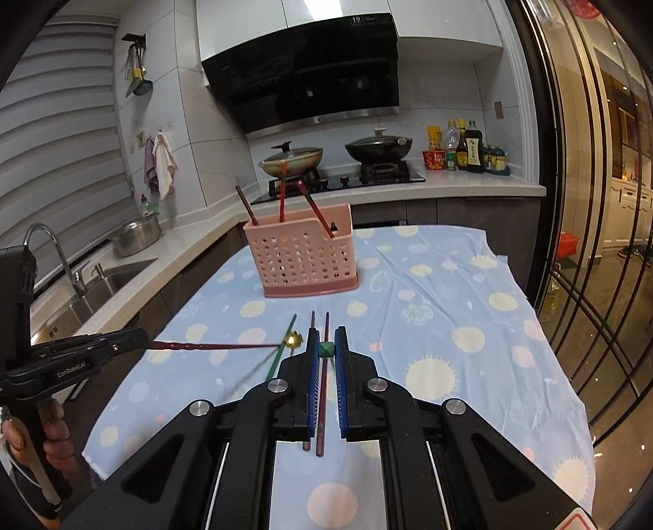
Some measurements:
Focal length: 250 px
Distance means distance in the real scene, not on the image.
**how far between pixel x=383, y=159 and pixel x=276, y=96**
approximately 66.8 centimetres

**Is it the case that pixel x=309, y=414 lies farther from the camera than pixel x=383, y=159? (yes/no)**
no

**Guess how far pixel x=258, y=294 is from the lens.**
approximately 50.1 centimetres

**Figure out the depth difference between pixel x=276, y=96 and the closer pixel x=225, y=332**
approximately 65.8 centimetres

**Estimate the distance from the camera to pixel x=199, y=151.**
approximately 91.3 centimetres

